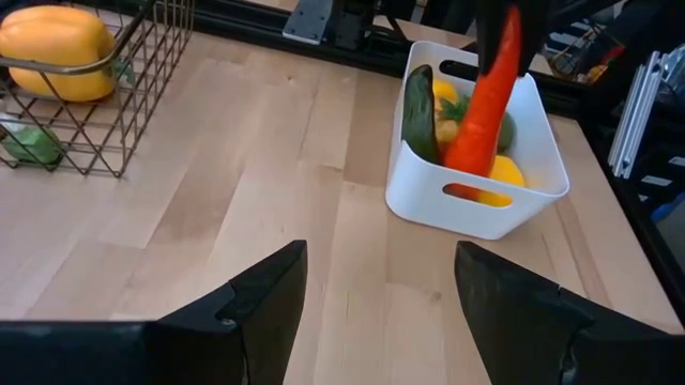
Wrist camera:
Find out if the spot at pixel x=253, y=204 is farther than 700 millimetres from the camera No
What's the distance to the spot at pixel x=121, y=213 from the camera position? 27.6 centimetres
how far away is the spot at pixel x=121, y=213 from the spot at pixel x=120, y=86 16.2 centimetres
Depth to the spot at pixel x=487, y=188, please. 26.7 centimetres
